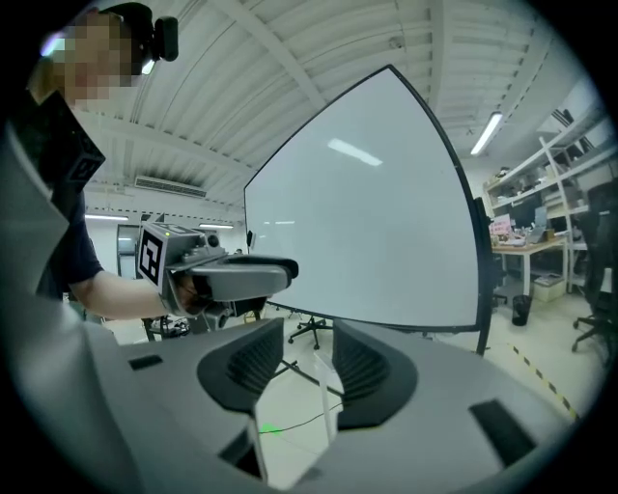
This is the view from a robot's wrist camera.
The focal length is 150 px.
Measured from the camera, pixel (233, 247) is 514.9 centimetres away.
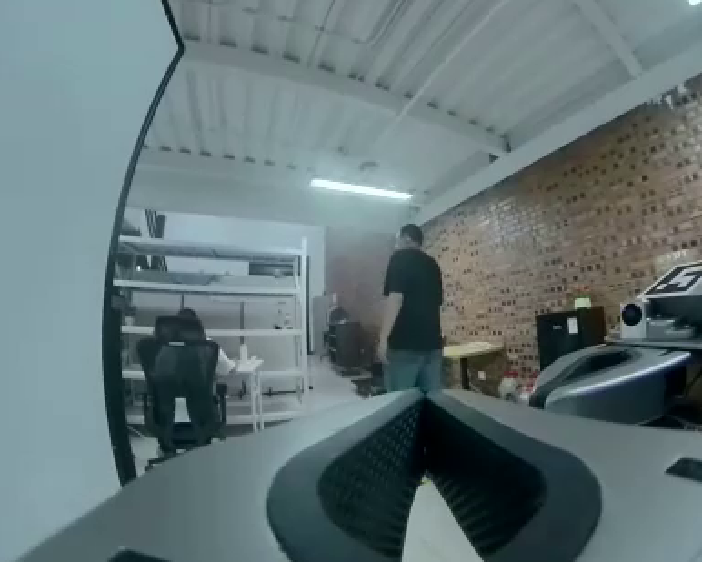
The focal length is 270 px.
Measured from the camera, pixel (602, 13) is 70.6 centimetres away.
